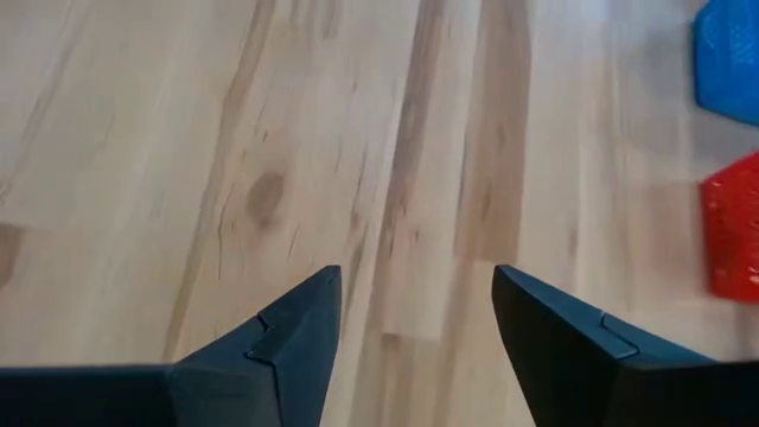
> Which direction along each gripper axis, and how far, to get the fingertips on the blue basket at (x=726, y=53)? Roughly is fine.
245 mm right, then 68 mm up, then 217 mm forward
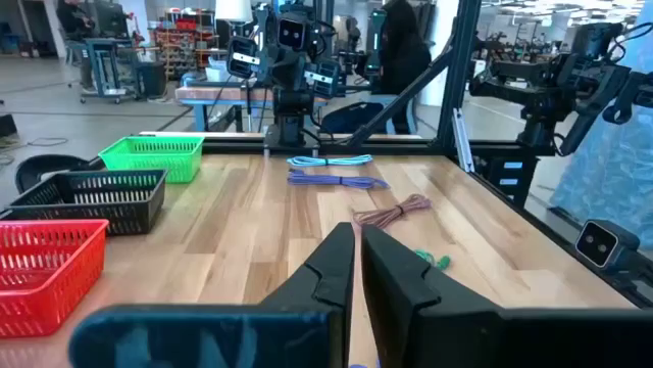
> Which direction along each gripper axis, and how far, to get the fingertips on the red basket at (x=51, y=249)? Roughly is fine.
304 mm left, then 125 mm down, then 204 mm forward
